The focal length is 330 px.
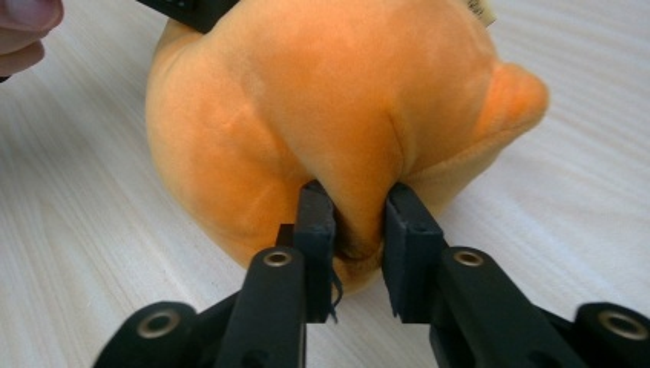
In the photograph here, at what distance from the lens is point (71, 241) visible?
176mm

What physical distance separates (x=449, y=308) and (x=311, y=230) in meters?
0.033

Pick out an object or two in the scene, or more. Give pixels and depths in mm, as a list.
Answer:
- orange plush toy [307,98]: 87 mm

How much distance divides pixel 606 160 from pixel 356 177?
14.6 centimetres

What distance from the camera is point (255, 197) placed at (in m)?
0.091

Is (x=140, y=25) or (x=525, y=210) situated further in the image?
(x=140, y=25)

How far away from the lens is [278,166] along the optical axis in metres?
0.088

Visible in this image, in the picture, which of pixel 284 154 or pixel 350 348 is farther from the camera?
pixel 350 348

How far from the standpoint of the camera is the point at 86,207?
0.184 meters

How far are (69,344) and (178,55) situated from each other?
14.6cm

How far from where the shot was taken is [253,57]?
8.0cm

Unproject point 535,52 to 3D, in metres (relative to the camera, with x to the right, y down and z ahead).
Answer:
(0.120, -0.075, 0.187)

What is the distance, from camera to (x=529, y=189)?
15.5 centimetres

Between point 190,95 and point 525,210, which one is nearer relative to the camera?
point 190,95

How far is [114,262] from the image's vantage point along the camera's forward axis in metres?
0.167

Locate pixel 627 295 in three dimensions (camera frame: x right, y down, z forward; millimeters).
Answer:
(122, 44, 132)

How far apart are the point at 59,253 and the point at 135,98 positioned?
0.103 meters

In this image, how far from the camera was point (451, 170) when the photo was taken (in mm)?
94
